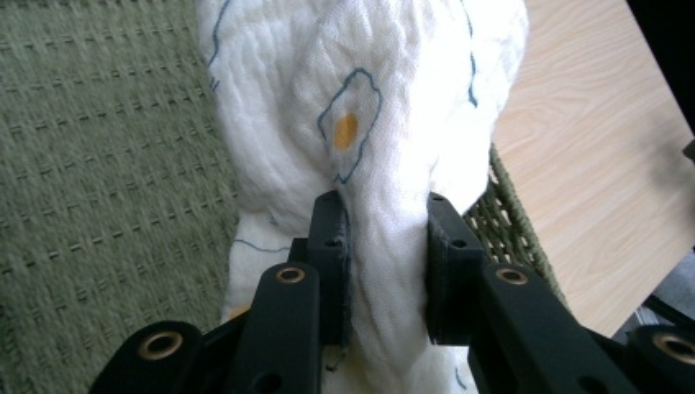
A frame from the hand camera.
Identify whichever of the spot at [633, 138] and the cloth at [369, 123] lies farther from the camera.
the spot at [633, 138]
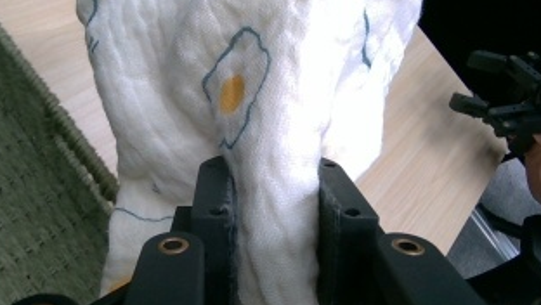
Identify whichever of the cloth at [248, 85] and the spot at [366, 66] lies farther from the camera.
the spot at [366, 66]
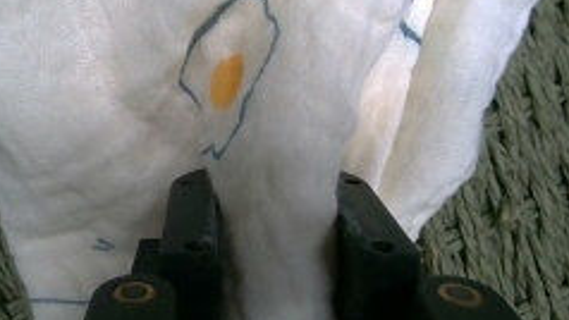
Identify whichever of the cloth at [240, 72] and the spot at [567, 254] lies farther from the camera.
the spot at [567, 254]
